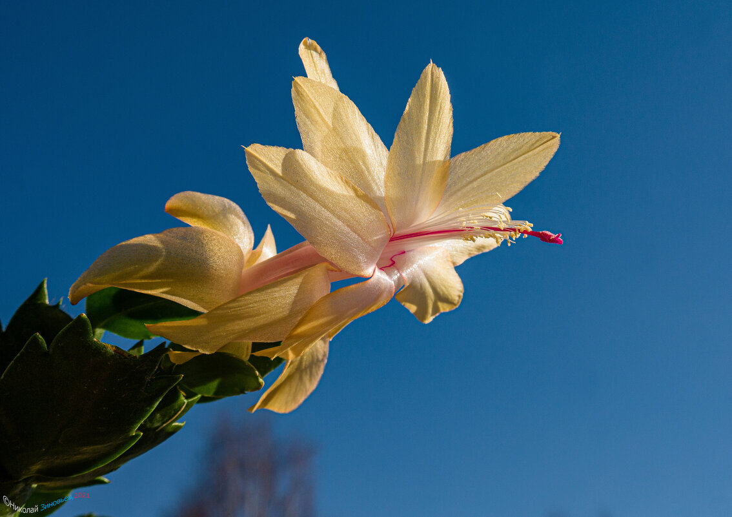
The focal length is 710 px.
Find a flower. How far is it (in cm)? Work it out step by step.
Position in the image: (343, 228)
Opposite edges: (149, 327), (556, 133)
Size in the image = √((556 - 149)² + (327 - 133)²) = 451 px
Actual size ≈ 6.3 cm
Depth = focal length · actual size / size in the image = 710 · 6.3 / 451 = 9.9 cm
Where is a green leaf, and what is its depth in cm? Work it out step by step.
Position in the image: (146, 442)
Opposite edges: (47, 489), (199, 395)
Size in the image = √((199 - 47)² + (489 - 395)²) = 179 px
Actual size ≈ 2.7 cm
Depth = focal length · actual size / size in the image = 710 · 2.7 / 179 = 10.7 cm
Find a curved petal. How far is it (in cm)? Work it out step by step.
Position in the image: (251, 314)
Opposite edges: (156, 334), (328, 286)
Size in the image = √((328 - 156)² + (334 - 286)²) = 179 px
Actual size ≈ 2.2 cm
Depth = focal length · actual size / size in the image = 710 · 2.2 / 179 = 8.7 cm
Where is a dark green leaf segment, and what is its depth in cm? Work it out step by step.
Position in the image: (132, 312)
Opposite edges: (86, 309), (197, 315)
Size in the image = √((197 - 86)² + (315 - 309)²) = 111 px
Actual size ≈ 1.8 cm
Depth = focal length · actual size / size in the image = 710 · 1.8 / 111 = 11.5 cm
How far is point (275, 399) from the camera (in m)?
0.101
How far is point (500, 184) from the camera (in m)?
0.113
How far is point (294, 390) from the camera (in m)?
0.102
